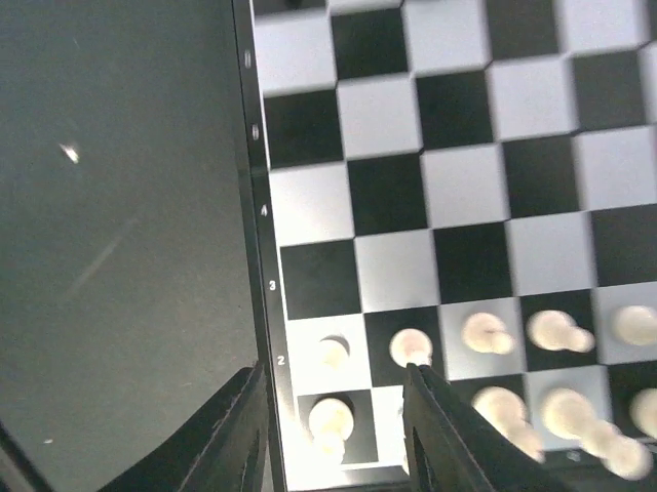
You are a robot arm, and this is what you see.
Your fingertips get to the board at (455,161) if you move the hand 4.9cm to the right, 3.1cm up and 9.3cm forward.
